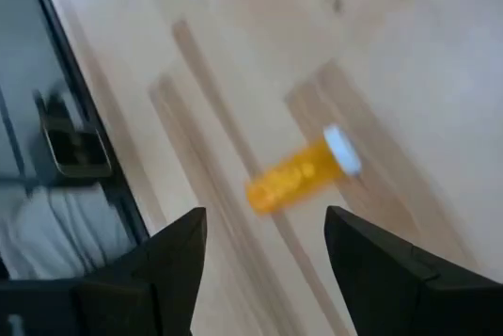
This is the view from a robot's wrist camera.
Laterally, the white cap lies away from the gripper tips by 4.0 cm to the right.
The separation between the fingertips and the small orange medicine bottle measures 7.1 cm.
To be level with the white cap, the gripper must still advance 5.0 cm.
